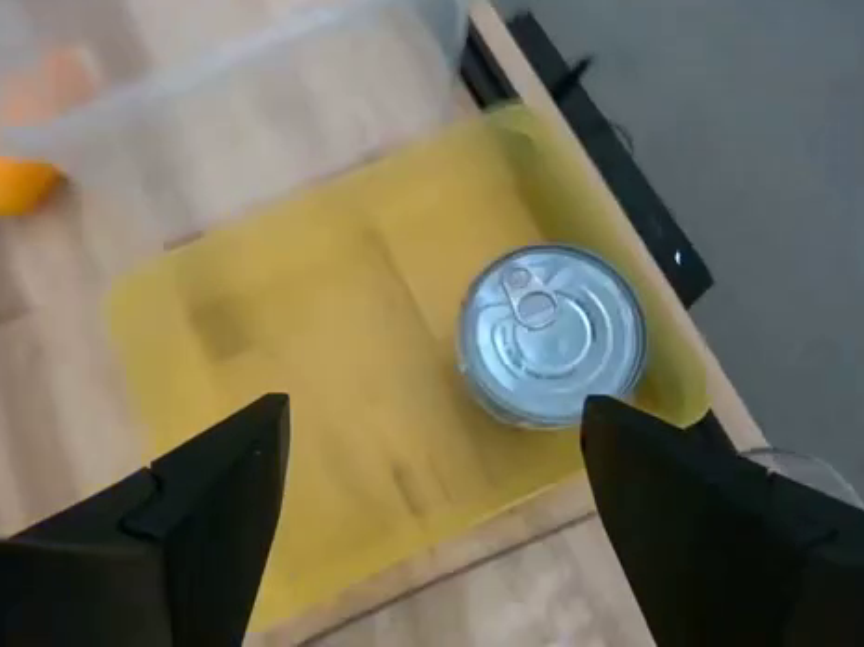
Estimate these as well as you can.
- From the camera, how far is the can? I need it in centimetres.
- Maybe 28.5 centimetres.
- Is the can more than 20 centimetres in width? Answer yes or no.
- No
